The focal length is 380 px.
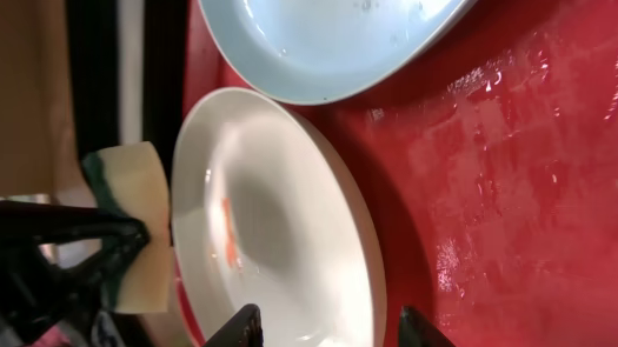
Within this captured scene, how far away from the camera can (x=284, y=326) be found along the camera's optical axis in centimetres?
22.1

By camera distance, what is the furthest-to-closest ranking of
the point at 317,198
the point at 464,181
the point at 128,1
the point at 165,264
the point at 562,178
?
1. the point at 128,1
2. the point at 165,264
3. the point at 317,198
4. the point at 464,181
5. the point at 562,178

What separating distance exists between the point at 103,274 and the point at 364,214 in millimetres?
146

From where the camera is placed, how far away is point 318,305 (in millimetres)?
194

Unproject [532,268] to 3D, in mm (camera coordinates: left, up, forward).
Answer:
(-70, -30, 114)

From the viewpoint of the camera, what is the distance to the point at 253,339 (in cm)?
8.5

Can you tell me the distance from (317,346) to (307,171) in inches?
3.71

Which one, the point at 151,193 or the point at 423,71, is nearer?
the point at 423,71

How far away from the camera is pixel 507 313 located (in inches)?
4.80

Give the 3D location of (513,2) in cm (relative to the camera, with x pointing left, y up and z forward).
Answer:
(-6.0, 5.0, 10.9)

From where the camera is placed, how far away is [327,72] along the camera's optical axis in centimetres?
16.1

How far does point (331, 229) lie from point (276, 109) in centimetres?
6.5

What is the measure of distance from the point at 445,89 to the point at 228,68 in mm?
140

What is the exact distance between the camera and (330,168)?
15.3 cm

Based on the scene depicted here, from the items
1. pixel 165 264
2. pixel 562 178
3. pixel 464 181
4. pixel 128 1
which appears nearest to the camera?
pixel 562 178

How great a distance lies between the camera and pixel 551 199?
0.108 m

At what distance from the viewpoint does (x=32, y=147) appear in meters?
0.714

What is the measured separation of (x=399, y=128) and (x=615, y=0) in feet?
0.238

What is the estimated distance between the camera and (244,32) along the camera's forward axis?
19.8 centimetres

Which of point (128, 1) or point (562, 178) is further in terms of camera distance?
point (128, 1)

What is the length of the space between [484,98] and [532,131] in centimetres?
1.8

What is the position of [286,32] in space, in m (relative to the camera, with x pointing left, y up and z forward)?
(0.010, 0.067, 0.184)

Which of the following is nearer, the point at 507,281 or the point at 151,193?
the point at 507,281
